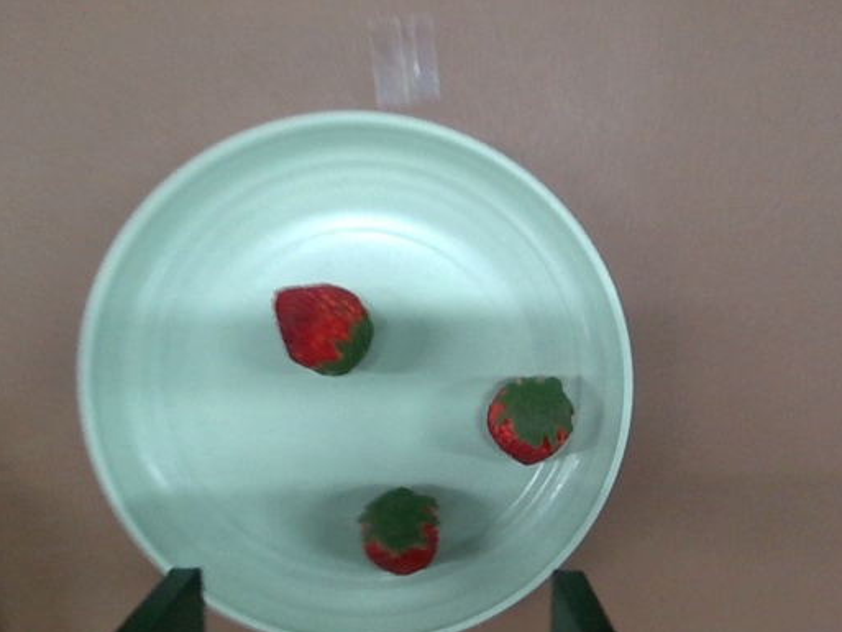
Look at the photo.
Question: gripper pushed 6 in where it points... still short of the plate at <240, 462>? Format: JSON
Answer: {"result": false}

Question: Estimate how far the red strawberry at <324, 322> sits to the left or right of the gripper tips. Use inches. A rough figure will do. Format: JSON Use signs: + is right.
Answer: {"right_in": -1}

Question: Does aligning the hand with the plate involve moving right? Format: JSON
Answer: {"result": false}

